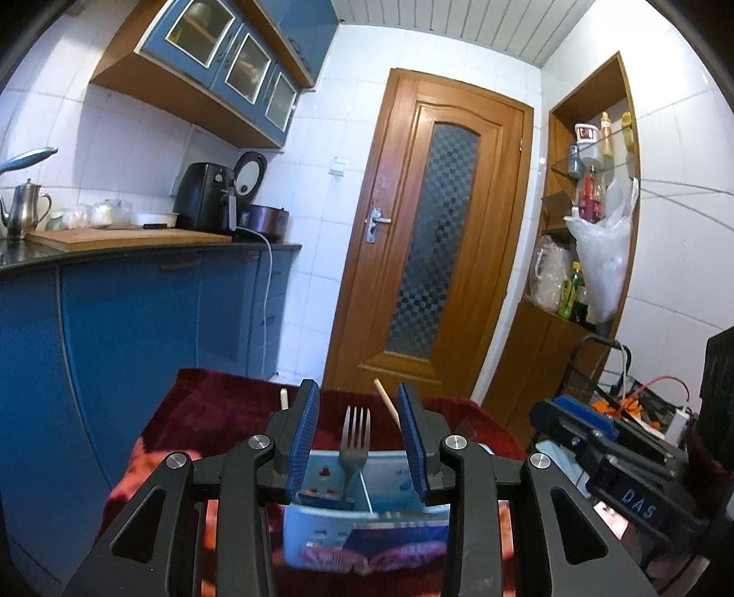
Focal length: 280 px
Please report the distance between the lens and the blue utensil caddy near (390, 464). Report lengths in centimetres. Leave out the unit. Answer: 22.1
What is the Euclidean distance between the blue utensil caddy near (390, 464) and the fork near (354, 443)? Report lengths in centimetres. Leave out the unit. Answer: 4.0
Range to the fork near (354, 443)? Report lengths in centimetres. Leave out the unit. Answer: 21.4
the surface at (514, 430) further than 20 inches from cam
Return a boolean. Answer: True
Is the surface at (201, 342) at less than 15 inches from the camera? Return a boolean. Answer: False
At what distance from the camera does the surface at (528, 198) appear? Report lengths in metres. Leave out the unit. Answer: 1.250
